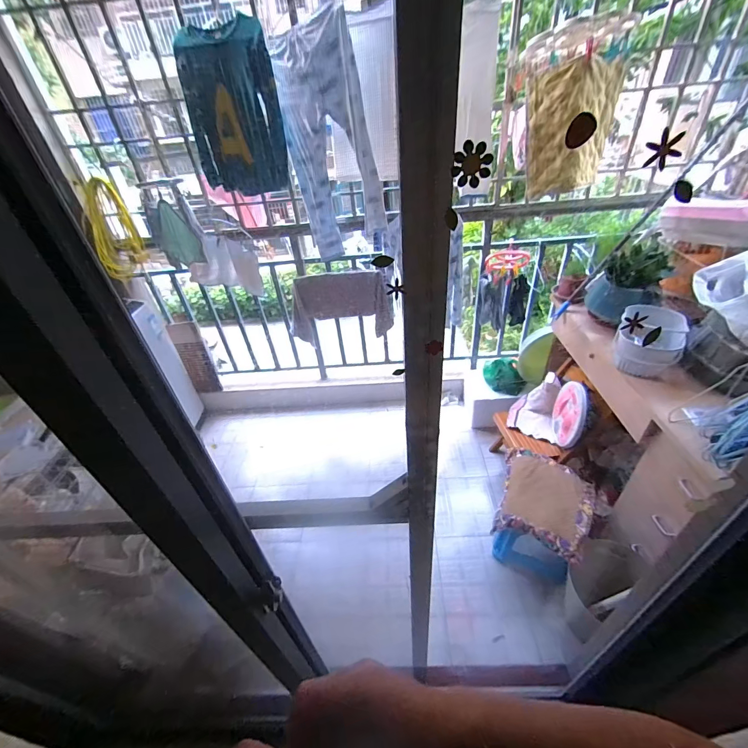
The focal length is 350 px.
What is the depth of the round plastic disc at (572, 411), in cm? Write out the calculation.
Edge pixels: (576, 381), (563, 449)
Real size ≈ 30.6 cm
Apparent size = √((576 − 563)² + (449 − 381)²) = 69 px
Depth = focal length × real size ÷ apparent size = 350 × 30.6 ÷ 69 = 155.2 cm
